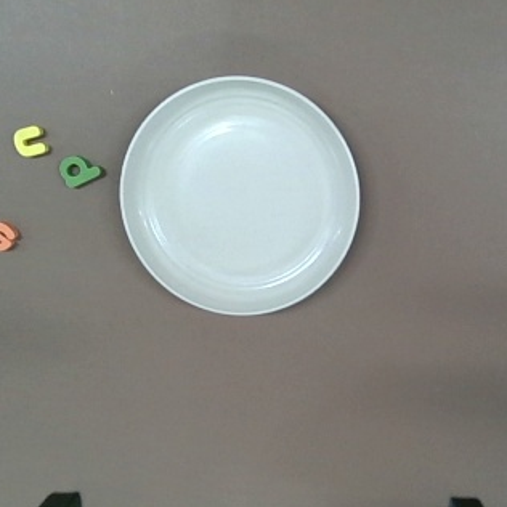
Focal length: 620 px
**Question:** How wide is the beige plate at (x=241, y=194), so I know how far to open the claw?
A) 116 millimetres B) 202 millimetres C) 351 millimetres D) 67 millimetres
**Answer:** B)

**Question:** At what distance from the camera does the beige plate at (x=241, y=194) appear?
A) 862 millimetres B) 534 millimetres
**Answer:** B)

